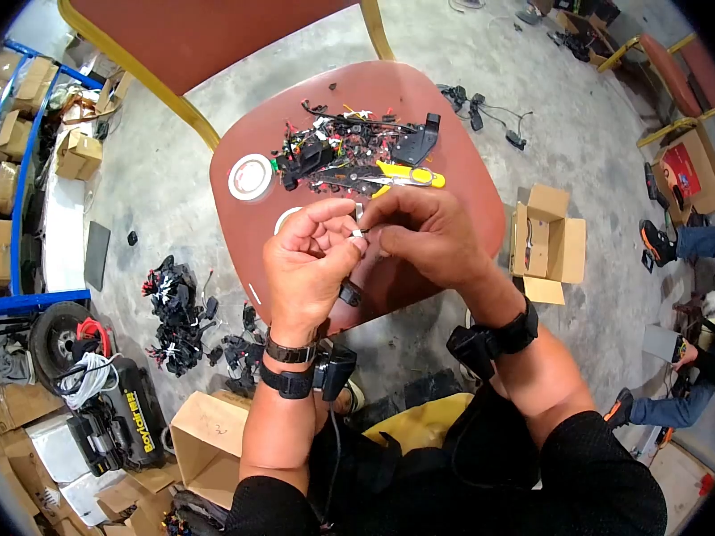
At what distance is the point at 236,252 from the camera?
14.82 inches

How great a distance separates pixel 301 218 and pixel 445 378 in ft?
2.267

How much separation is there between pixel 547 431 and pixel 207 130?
687mm

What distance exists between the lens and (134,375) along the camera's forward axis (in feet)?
2.479

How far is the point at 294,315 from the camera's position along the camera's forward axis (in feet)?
0.762

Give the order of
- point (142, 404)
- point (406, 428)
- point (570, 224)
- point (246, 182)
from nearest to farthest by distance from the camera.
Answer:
point (246, 182) < point (406, 428) < point (570, 224) < point (142, 404)

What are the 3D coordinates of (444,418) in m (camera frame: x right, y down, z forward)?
(0.186, 0.315, 0.496)

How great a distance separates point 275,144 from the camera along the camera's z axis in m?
0.364

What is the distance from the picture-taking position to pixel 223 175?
37.7 centimetres

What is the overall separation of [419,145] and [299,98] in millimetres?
205

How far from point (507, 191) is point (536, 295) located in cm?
34.9

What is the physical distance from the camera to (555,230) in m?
0.681

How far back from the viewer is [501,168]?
75.8 cm

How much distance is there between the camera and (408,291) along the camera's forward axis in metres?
0.340

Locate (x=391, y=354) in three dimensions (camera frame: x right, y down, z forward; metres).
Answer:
(0.104, 0.259, 0.789)

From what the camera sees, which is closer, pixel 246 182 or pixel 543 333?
pixel 543 333

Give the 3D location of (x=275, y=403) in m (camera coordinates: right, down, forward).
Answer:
(-0.089, 0.148, 0.264)

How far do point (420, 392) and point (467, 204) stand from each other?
565 mm

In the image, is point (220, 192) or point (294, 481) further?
point (220, 192)

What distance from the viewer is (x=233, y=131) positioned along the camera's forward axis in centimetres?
38.1

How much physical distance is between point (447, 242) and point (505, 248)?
2.150 feet

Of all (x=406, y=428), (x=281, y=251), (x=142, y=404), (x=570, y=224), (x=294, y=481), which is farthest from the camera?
(x=142, y=404)

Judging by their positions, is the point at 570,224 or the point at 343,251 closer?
the point at 343,251
